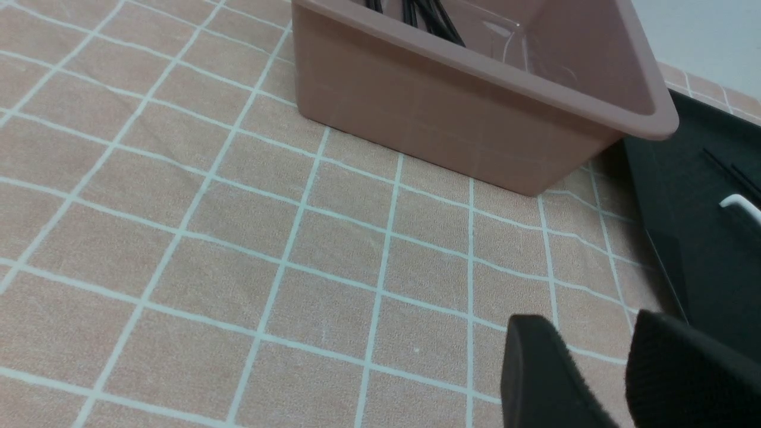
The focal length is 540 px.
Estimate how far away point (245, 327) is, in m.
0.22
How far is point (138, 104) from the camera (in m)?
0.28
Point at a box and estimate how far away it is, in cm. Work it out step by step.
Location: (463, 112)
Edge pixels: (296, 98), (670, 98)
Size in the image = 670 - 296 = 374 px
Physical size ≈ 20.8 cm
Depth = focal length * physical size / size in the image = 540 * 20.8 / 374 = 30.0 cm
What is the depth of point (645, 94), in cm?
30.1
